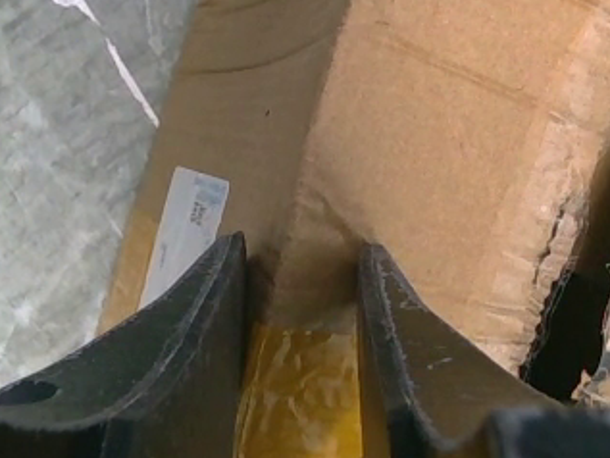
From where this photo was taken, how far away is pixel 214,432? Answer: 10.9cm
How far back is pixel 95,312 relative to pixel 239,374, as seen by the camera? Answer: 17.2cm
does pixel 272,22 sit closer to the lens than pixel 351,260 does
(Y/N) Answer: N
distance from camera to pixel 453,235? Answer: 15.6cm
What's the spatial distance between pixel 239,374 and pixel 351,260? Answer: 3.0cm
